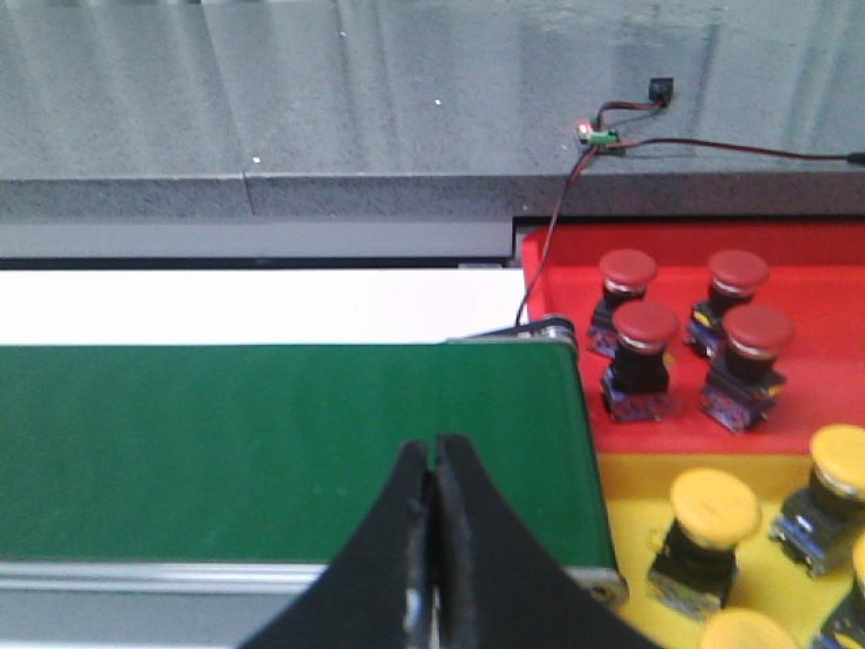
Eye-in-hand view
<question>How much is the width of the red button at pixel (626, 267)?
A) 14.7 cm
B) 3.6 cm
C) 5.7 cm
D) 9.2 cm</question>
<answer>B)</answer>
<question>Which is farther from the spot the photo was taken from, the yellow tray at pixel (773, 587) or the yellow button at pixel (717, 507)?
A) the yellow tray
B) the yellow button</question>
<answer>A)</answer>
<question>Which of the red button at pixel (626, 267) and the red tray at pixel (815, 257) is the camera farther from?
A) the red button
B) the red tray</question>
<answer>B)</answer>
